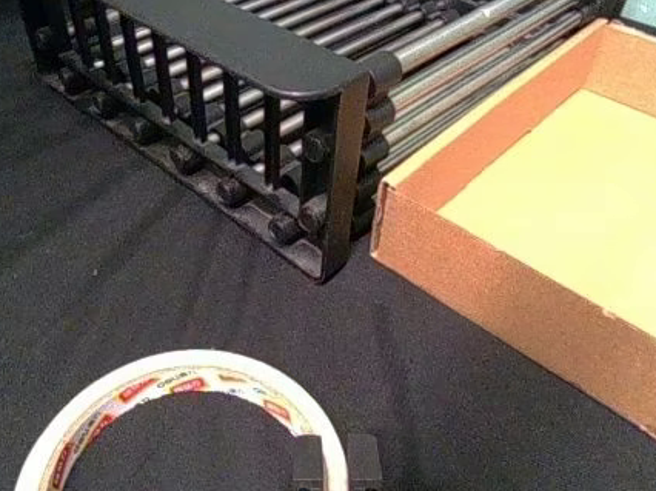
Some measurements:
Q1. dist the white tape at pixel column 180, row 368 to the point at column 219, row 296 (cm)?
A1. 4.3 cm

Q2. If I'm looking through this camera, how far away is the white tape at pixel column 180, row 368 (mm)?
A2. 194 mm

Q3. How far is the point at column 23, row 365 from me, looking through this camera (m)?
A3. 0.203 m

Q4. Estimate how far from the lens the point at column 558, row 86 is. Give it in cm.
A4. 32.1 cm

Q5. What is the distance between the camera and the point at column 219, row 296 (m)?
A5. 0.231 m

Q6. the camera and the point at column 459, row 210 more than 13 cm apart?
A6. yes

